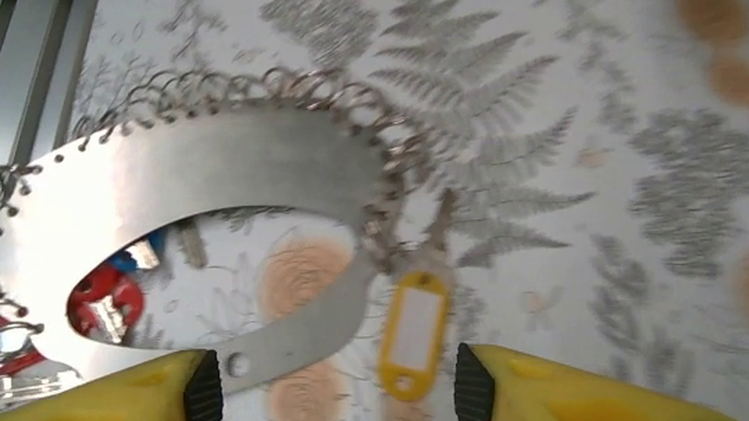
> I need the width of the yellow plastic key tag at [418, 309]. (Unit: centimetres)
2.2 cm.
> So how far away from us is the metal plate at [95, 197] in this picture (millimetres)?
227 mm.
